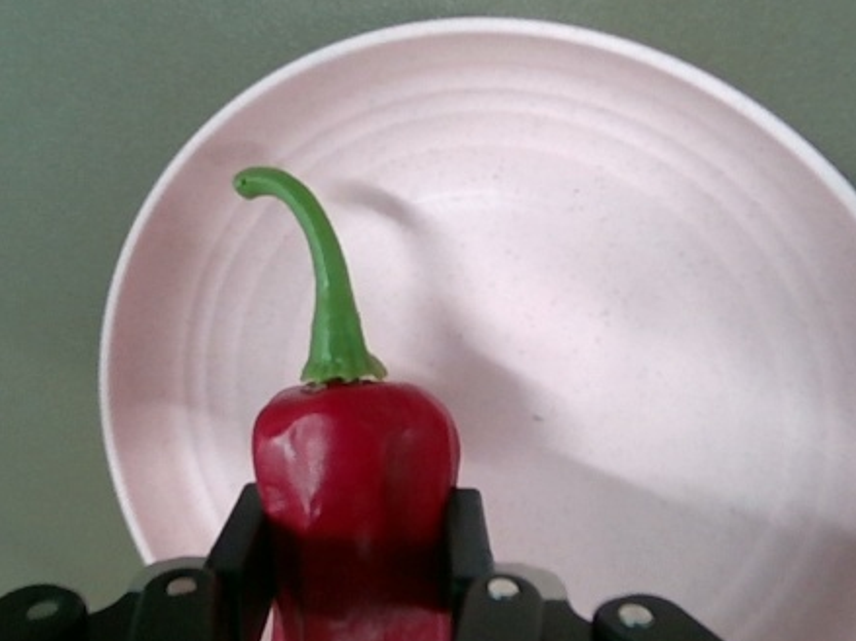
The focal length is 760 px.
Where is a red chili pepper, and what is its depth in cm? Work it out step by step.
Pixel: (355, 451)
Edge pixels: (254, 454), (456, 443)
Span in pixels = √((456 − 254)² + (454 − 443)²) = 202 px
True span ≈ 4.0 cm
Distance from the camera = focal length × true span / span in pixels = 760 × 4.0 / 202 = 15.0 cm
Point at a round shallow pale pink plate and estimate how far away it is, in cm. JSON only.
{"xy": [671, 334], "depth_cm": 17.7}
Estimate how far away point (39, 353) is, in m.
0.24
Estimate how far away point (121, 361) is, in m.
0.20
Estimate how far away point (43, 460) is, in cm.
25.1
